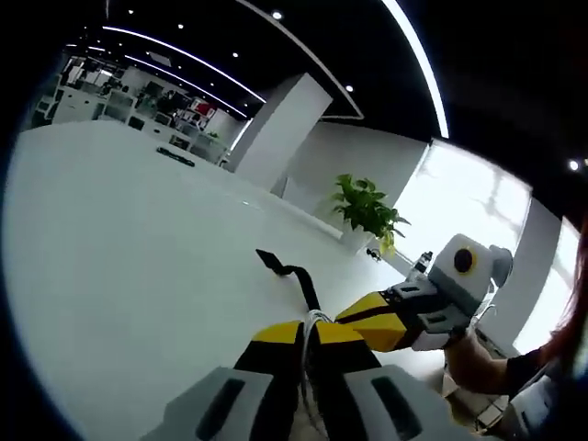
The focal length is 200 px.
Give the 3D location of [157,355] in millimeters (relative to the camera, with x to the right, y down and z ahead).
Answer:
(-77, 64, 65)

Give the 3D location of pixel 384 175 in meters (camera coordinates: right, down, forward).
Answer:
(1.194, -0.852, 2.576)

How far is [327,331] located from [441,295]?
151 millimetres

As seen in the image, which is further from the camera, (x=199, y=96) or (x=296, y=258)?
(x=199, y=96)

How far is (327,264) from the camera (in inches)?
17.74

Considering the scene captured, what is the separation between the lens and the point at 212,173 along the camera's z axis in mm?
654

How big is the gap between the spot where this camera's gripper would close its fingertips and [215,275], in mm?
92

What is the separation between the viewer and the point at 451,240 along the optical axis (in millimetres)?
159

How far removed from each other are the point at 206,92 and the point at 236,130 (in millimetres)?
1883

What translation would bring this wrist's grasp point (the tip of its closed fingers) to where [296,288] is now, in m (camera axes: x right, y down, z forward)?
(-0.006, 0.020, 0.120)

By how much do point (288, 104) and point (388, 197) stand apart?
78.35 inches

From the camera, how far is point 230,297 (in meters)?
0.153

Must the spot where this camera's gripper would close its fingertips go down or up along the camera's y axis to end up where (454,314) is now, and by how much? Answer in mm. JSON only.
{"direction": "down", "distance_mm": 25}

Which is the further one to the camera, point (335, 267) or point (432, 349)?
point (335, 267)

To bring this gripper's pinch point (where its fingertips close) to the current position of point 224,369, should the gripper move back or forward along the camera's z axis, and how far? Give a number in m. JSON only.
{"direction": "back", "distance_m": 0.071}

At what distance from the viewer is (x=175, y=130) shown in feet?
6.061

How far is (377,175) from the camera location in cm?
265.5

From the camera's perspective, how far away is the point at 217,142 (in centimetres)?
182.6

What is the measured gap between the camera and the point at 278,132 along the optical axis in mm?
2592

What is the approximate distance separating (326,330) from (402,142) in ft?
10.399

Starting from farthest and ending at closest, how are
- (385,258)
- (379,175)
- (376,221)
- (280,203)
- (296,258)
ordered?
(379,175), (385,258), (280,203), (376,221), (296,258)

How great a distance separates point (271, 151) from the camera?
2.702 meters

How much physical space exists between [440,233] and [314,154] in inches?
109.21

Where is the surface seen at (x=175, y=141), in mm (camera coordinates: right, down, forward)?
(-1500, -1078, 1742)

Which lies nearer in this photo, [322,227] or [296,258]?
[296,258]

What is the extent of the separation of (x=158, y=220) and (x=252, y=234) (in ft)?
0.571

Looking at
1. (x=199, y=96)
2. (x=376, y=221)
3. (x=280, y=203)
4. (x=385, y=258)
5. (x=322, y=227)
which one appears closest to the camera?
(x=376, y=221)
